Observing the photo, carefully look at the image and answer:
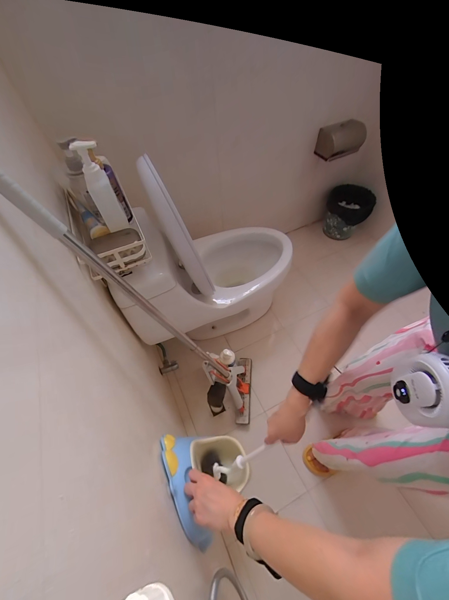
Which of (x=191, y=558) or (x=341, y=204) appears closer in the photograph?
(x=191, y=558)

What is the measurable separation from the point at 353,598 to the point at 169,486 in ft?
1.147

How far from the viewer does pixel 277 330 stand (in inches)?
46.43

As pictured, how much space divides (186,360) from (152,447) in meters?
0.541

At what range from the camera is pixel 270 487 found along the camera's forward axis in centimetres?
84.0

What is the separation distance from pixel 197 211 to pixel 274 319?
68.6 cm

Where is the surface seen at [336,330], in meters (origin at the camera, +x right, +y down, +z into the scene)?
(0.193, 0.052, 0.399)

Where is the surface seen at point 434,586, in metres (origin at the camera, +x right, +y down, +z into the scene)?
(0.167, 0.227, 0.185)

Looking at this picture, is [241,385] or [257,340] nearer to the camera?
[241,385]

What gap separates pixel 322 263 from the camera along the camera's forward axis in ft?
4.675

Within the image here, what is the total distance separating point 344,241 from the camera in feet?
4.772

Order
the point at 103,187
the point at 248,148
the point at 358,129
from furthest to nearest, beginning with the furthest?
the point at 358,129, the point at 248,148, the point at 103,187

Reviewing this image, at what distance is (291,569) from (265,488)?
65.7 cm

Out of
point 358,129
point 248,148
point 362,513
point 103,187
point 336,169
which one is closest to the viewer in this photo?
point 103,187

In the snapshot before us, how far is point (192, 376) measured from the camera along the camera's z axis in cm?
105.0

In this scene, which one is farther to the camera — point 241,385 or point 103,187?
point 241,385

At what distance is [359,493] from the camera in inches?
31.93

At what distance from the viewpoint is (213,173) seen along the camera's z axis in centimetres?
99.9

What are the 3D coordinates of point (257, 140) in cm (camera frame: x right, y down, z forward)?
(13.3, -64.6, 94.1)

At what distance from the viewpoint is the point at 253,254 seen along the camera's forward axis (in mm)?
1054

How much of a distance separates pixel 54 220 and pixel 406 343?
0.739 metres

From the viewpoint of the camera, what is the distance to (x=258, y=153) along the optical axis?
1.022 metres

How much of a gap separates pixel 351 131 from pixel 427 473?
129.8cm
